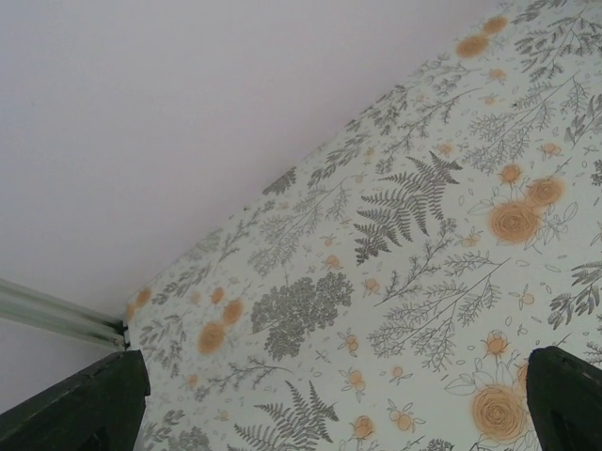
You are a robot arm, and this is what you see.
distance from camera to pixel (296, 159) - 571mm
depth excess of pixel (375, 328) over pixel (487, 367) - 68mm
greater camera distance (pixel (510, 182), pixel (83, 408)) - Pixel (510, 182)
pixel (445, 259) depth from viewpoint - 395mm
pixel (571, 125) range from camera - 392mm
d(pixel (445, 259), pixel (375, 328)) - 97mm
